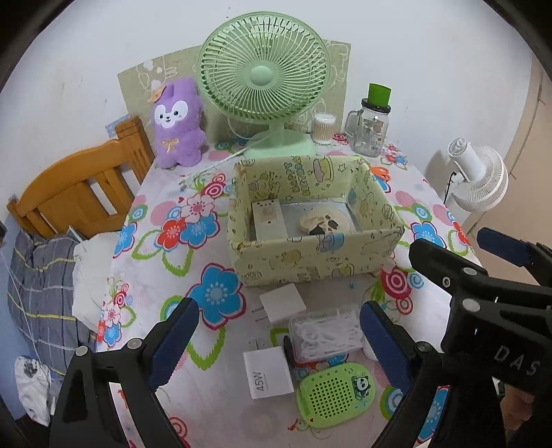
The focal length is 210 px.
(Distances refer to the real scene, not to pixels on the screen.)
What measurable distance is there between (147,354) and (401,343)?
0.102 metres

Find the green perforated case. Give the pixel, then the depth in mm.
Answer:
(333,396), 186 mm

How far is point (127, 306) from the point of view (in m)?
0.256

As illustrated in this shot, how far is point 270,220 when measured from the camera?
31.3 cm

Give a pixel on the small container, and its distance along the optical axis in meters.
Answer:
(324,334), 0.222 meters

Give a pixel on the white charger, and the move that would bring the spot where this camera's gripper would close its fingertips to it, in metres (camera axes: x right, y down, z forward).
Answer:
(267, 376), offset (-0.011, 0.108, 0.060)

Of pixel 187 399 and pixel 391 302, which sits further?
pixel 391 302

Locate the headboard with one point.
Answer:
(79, 193)

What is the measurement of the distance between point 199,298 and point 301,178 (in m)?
0.234

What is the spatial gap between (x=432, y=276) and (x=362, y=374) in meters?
0.180

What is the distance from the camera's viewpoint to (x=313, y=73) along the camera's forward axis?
25.1 cm

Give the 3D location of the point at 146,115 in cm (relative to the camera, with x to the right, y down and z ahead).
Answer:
(-35.8, -33.9, 41.5)

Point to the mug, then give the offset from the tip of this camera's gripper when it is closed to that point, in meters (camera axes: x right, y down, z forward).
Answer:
(371, 133), offset (0.220, -0.290, 0.290)

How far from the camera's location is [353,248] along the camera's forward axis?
8.57 inches

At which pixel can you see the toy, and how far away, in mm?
(178,124), 385 mm

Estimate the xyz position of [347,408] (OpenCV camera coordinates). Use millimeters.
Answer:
(79, 191, 175)

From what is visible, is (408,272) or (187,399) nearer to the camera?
(187,399)

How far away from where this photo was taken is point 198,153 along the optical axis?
0.455 m

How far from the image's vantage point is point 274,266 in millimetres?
234

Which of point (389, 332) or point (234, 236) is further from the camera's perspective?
point (234, 236)

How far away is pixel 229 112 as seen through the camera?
0.326m

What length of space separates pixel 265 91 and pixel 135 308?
15.32 inches

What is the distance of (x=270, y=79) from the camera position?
0.250 m
